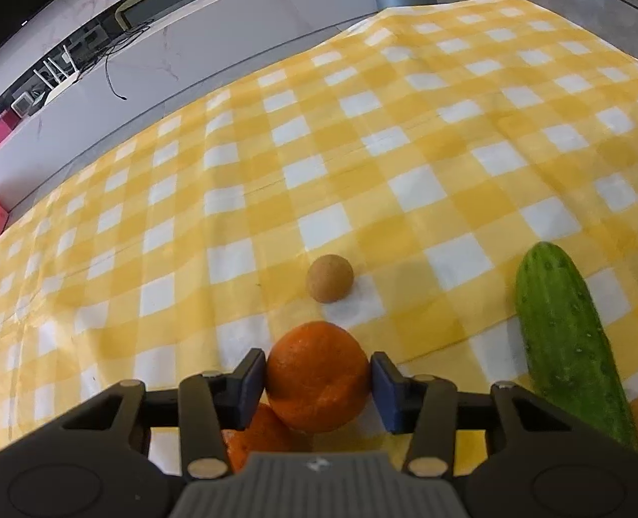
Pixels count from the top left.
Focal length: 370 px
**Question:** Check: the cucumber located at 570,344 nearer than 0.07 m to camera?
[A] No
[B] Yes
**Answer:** A

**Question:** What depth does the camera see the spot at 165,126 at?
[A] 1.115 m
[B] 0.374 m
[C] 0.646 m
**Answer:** B

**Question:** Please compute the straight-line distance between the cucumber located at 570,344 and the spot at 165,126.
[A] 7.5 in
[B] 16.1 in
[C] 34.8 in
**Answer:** B

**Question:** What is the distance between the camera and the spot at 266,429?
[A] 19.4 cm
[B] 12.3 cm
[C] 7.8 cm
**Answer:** B

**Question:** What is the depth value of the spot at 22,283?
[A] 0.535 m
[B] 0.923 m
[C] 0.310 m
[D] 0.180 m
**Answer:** C

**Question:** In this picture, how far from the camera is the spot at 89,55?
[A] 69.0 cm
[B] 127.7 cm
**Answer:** B

